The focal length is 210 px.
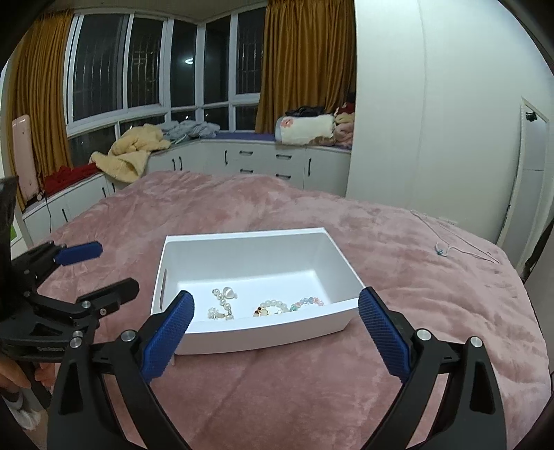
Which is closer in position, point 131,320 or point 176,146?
point 131,320

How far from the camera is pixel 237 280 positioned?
0.401 metres

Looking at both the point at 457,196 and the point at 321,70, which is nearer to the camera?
the point at 457,196

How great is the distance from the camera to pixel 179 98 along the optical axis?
2086 mm

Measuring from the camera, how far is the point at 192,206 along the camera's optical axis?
563 millimetres

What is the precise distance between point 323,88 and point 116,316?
2.145m

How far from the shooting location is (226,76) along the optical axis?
2117mm

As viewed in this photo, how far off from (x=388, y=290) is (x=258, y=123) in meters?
2.142

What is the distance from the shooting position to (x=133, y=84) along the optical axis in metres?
1.466

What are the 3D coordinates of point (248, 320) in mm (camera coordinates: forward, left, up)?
(224, 33, -101)

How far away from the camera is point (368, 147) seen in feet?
3.456

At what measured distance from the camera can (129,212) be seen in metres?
0.652

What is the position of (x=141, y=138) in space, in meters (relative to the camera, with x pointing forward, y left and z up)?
(1.308, 1.060, 0.716)

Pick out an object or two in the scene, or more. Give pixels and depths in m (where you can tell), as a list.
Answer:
- white box (263, 334): 0.250 m
- pastel bead bracelet (308, 301)
- white bead bracelet (272, 306)
- thin silver necklace (450, 242)
- pink bedspread (416, 312): 0.328 m
- white wardrobe wall (433, 121): 0.821 m

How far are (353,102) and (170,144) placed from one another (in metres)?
1.568

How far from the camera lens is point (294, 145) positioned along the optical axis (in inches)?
61.23

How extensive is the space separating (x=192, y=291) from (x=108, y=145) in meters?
2.097
